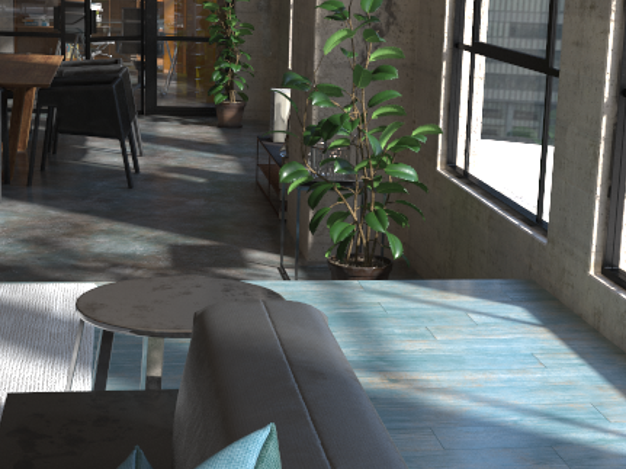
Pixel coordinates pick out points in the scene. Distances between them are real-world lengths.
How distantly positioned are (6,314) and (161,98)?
930 centimetres

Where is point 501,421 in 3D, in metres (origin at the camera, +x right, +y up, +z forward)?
(0.51, -0.51, 3.48)

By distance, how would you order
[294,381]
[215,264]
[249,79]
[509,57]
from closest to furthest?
[294,381] → [509,57] → [215,264] → [249,79]

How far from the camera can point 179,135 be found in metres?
12.0

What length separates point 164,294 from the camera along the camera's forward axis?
284 cm

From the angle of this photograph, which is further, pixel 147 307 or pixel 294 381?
pixel 147 307

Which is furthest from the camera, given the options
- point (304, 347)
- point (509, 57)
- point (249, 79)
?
point (249, 79)

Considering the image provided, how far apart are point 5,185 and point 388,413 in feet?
20.5

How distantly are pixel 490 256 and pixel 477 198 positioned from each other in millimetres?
344

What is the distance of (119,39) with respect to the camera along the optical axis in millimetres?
13042

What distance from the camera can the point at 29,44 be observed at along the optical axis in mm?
13166

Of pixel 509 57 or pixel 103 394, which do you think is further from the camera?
pixel 509 57

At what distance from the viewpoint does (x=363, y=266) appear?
611 centimetres

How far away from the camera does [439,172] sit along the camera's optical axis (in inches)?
260

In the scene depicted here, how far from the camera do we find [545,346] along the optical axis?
165 inches

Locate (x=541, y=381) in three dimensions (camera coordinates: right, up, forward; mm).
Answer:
(685, -441, 3839)

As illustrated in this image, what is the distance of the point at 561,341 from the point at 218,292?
5.73 feet

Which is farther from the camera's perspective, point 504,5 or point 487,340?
point 504,5

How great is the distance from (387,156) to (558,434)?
3006 millimetres

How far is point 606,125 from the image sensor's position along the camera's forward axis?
4379 millimetres

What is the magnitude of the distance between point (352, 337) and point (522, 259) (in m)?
1.26

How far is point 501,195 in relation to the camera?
5751mm

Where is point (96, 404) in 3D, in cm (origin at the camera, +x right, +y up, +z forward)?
(-40, -31, 239)
